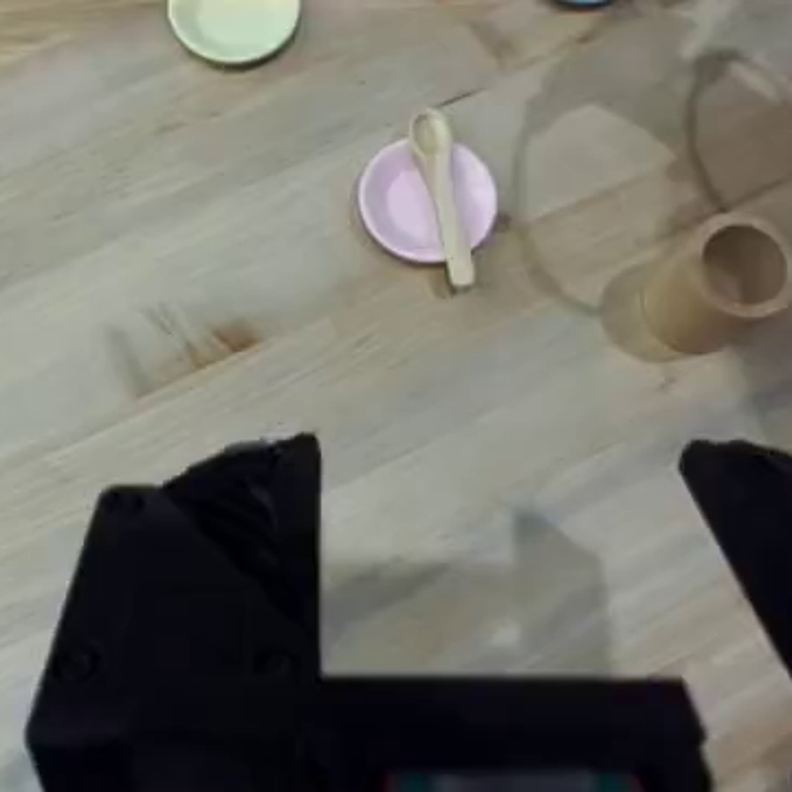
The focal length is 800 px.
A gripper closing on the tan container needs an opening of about 52 millimetres.
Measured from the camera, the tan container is 442 millimetres away.
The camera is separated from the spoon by 464 millimetres.
